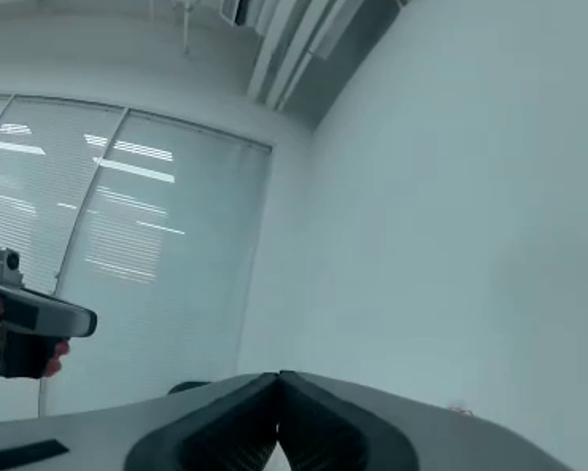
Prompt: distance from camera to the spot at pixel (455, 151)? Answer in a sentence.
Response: The camera sees the spot at pixel (455, 151) at a depth of 617 mm.

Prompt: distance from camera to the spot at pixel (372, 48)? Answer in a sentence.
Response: The camera sees the spot at pixel (372, 48) at a depth of 1290 mm.

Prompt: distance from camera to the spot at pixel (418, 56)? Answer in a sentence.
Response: The camera sees the spot at pixel (418, 56) at a depth of 840 mm.

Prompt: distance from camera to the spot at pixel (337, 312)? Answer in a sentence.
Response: The camera sees the spot at pixel (337, 312) at a depth of 988 mm.

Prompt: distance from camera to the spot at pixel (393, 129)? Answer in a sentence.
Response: The camera sees the spot at pixel (393, 129) at a depth of 931 mm.

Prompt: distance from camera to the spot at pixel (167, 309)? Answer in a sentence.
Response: The camera sees the spot at pixel (167, 309) at a depth of 1253 mm.

